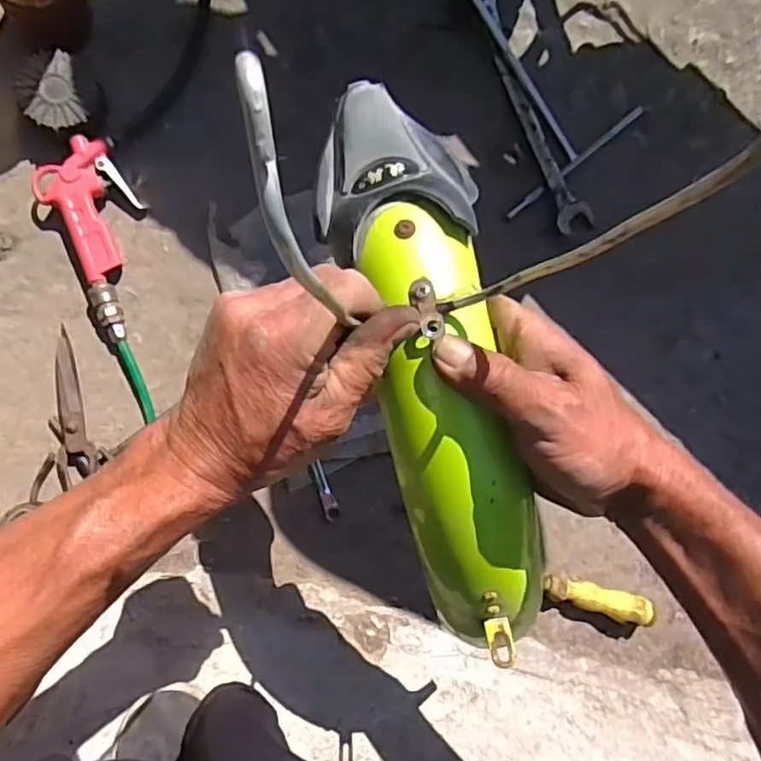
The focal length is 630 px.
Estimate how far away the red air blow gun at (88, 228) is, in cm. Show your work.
Edges: (38, 166), (125, 337)
Physical size ≈ 17.5 cm
Apparent size = √((125 - 38)² + (337 - 166)²) = 192 px
Distance = focal length × physical size / apparent size = 630 × 17.5 / 192 = 57.4 cm
